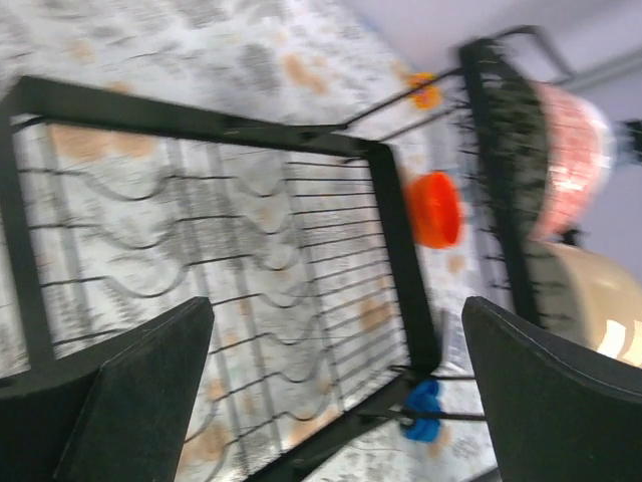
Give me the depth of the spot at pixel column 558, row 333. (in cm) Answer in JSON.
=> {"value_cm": 24.3}
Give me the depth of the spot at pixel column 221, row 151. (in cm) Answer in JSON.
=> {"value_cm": 41.5}
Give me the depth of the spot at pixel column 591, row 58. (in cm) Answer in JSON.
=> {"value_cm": 79.1}
